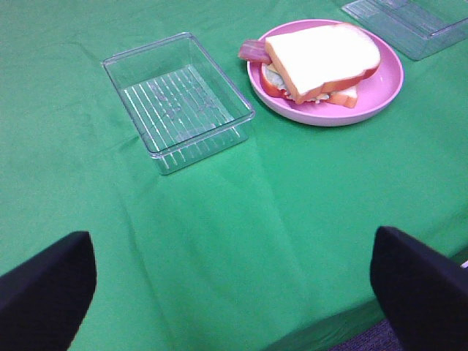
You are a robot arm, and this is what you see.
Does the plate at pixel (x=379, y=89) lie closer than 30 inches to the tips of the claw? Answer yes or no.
yes

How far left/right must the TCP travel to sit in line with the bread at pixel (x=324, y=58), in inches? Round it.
right by 5 inches

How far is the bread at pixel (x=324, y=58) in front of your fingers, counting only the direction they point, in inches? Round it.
around 15 inches

